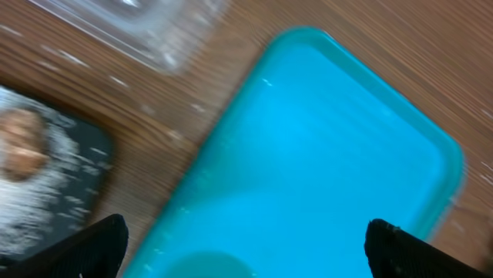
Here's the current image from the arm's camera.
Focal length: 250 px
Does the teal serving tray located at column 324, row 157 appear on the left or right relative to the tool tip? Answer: Going by the photo, right.
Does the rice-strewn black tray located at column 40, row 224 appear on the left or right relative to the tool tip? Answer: Going by the photo, left.
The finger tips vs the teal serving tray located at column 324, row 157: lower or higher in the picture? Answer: In the picture, the finger tips appear lower than the teal serving tray located at column 324, row 157.
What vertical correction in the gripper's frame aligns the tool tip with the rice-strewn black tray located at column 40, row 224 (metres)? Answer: You'd move 0.106 m down.
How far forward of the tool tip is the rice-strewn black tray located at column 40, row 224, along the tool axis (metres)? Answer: It's 0.107 m.
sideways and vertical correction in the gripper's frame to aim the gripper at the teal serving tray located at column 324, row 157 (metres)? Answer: Go 0.093 m right and 0.079 m down.
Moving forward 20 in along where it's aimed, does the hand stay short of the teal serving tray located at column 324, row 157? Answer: Nope.
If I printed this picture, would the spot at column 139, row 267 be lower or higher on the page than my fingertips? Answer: In the picture, the spot at column 139, row 267 appears lower than the fingertips.
